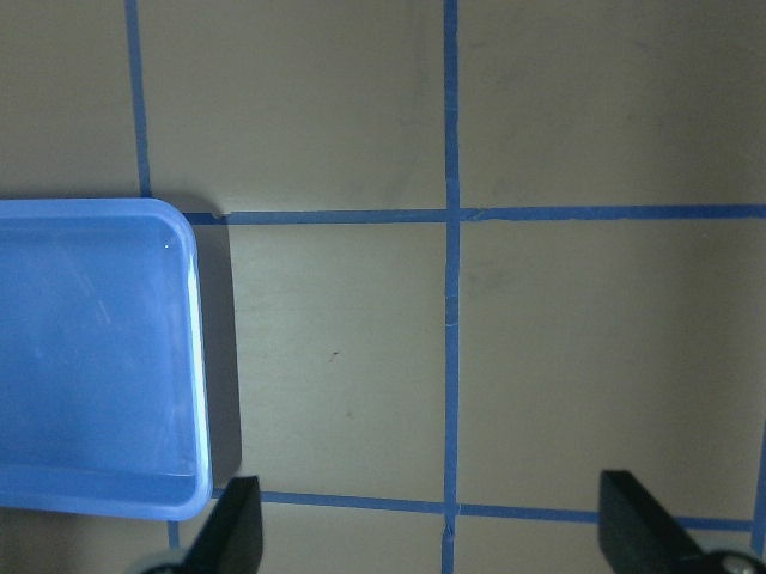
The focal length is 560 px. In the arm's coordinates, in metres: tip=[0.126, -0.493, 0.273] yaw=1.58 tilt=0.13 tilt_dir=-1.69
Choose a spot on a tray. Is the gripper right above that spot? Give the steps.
Tray: at (95, 360)
Where the gripper would land: (447, 326)
Error right in the picture ≈ -0.298 m
Error up in the picture ≈ -0.029 m
Picture right, in the arm's axes = (cos(yaw), sin(yaw)) = (cos(1.58), sin(1.58)) = (-0.009, 1.000)
Picture up, in the arm's axes = (-sin(yaw), cos(yaw)) = (-1.000, -0.009)
Move = error right · picture right + error up · picture up = -0.298 · (-0.009, 1.000) + (-0.029) · (-1.000, -0.009) = (0.032, -0.298) m
Target = tip + move = (0.126, -0.493) + (0.032, -0.298) = (0.158, -0.791) m
Distance to move = √(0.032² + (-0.298)²) = 0.300 m
Lined up (within 0.02 m)? 0.300 ≥ 0.02, so no
